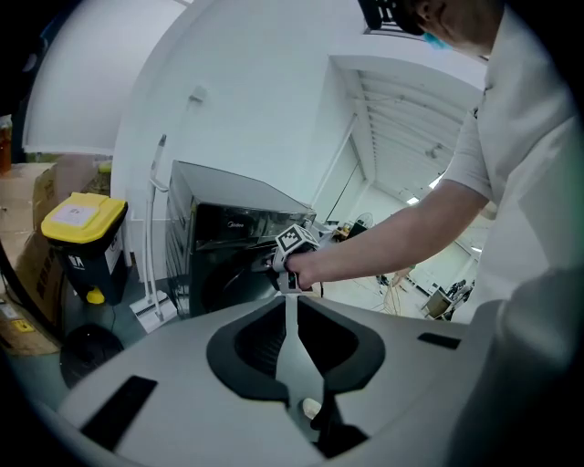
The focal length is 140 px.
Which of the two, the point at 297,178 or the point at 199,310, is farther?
the point at 297,178

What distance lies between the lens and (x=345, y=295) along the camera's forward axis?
6.872 ft

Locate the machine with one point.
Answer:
(290, 296)

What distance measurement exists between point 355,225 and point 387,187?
3.164 metres

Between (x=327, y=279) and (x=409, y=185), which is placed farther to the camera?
(x=409, y=185)

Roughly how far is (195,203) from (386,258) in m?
0.393

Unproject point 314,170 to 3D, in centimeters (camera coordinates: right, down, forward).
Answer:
(31.4, -87.2, 179.8)

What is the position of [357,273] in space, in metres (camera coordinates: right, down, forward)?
(0.127, 0.078, 0.246)

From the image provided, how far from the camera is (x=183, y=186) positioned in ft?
1.061

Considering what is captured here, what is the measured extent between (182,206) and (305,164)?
1541mm

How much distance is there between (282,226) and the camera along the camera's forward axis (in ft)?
1.664

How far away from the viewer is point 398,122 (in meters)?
1.479

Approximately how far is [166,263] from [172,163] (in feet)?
1.977

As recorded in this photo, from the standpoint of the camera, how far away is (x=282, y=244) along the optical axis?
33.1 centimetres

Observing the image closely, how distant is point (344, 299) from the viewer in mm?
1972

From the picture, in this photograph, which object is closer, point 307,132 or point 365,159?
point 307,132

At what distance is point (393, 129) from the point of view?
1.690 metres

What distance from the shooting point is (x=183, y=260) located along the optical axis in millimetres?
344
